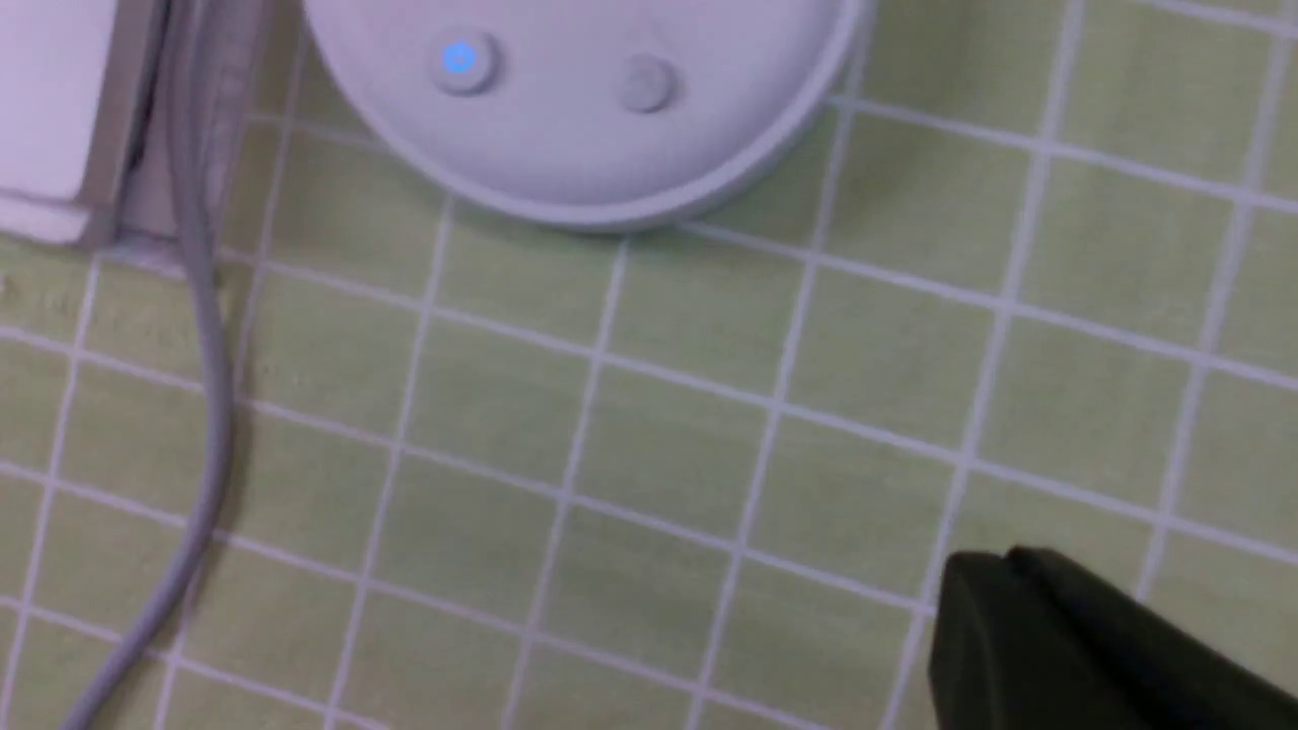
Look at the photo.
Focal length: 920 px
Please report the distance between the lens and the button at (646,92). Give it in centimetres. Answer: 20 centimeters
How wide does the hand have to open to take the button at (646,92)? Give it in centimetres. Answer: 1 centimeter
